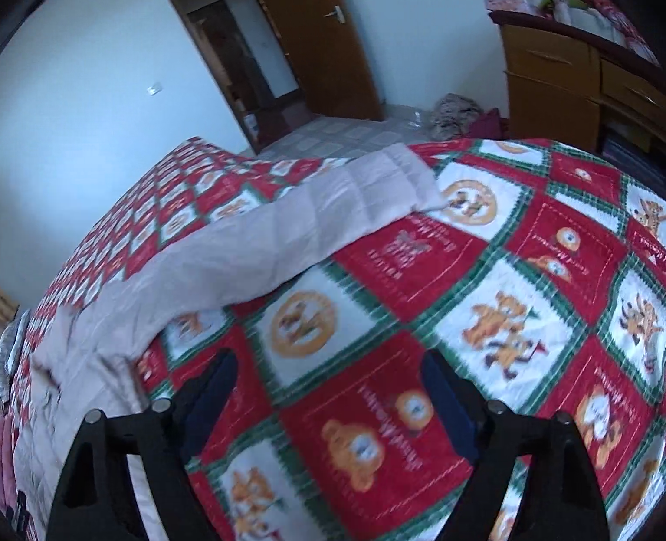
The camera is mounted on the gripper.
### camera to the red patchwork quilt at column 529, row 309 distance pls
Roughly 13.8 centimeters

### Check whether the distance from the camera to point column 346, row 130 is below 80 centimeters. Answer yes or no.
No

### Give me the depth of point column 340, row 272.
Roughly 21.0 centimeters

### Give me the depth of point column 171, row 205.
Roughly 49.5 centimeters

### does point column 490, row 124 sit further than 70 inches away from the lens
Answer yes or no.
No

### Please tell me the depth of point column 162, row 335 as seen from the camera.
Roughly 25.5 centimeters

